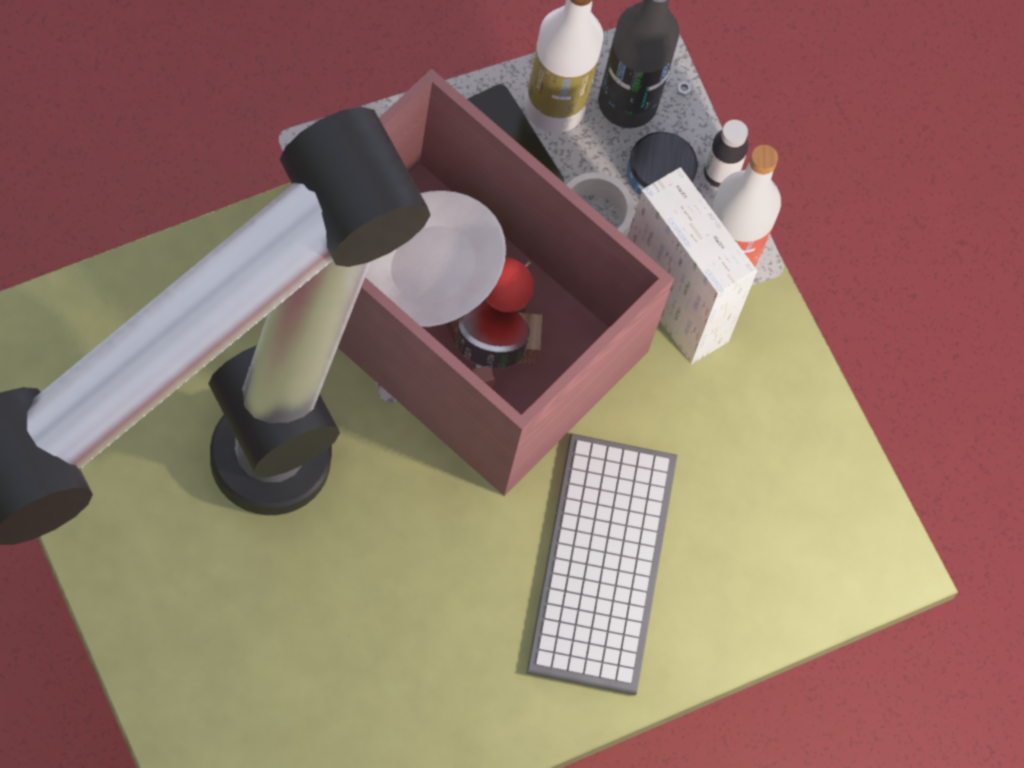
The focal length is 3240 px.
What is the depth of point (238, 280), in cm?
317.1
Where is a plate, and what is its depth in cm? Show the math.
Position in the image: (444, 261)
Edge pixels: (405, 311), (483, 205)
Size in pixels = sqrt((483 - 405)^2 + (311 - 205)^2) = 132 px
True size ≈ 15.8 cm
Distance from the camera = focal length * true size / size in pixels = 3240 * 15.8 / 132 = 387.8 cm
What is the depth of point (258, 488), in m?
3.772
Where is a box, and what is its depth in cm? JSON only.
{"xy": [692, 263], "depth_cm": 374.4}
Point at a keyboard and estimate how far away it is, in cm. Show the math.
Position in the image: (602, 564)
Edge pixels: (581, 684), (625, 444)
Size in pixels = sqrt((625 - 581)^2 + (684 - 444)^2) = 244 px
True size ≈ 30.1 cm
Distance from the camera = focal length * true size / size in pixels = 3240 * 30.1 / 244 = 399.7 cm
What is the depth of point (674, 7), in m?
4.855
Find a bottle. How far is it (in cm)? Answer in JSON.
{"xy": [726, 152], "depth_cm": 393.2}
